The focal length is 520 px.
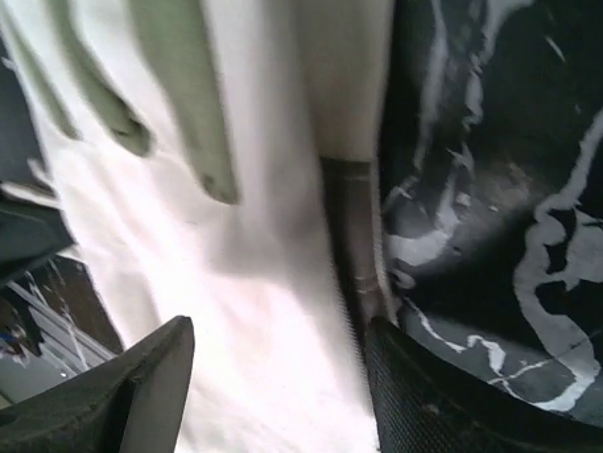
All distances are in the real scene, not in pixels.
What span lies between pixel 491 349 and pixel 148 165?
0.108m

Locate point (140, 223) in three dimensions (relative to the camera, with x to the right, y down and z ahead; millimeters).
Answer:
(-52, -1, 167)

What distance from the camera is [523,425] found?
0.234ft

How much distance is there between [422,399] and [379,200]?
0.062 metres

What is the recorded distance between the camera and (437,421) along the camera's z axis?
0.272 feet

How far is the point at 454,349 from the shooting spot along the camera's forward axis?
15.0cm

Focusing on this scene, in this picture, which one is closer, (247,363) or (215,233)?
(215,233)

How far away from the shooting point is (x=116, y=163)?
155 mm

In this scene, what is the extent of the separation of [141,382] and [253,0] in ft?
0.250

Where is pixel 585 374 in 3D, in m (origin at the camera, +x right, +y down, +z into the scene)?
(0.071, 0.037, 0.128)

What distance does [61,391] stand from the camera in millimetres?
87

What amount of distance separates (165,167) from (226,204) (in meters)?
0.021

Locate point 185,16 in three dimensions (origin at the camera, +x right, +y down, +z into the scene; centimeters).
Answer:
(-2.5, -4.6, 11.5)

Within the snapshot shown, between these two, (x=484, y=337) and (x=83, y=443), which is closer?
(x=83, y=443)

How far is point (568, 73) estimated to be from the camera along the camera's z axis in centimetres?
9.8

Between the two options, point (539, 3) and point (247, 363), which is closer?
point (539, 3)

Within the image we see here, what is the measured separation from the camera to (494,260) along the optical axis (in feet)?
0.418

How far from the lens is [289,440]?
20.4cm

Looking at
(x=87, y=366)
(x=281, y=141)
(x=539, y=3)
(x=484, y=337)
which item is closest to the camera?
(x=539, y=3)

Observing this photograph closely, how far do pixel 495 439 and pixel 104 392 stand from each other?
0.201 feet

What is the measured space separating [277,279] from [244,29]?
0.066 meters

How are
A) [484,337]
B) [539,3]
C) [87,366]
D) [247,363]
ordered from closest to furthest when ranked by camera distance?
1. [539,3]
2. [484,337]
3. [247,363]
4. [87,366]

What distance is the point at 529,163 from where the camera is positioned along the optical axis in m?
0.110
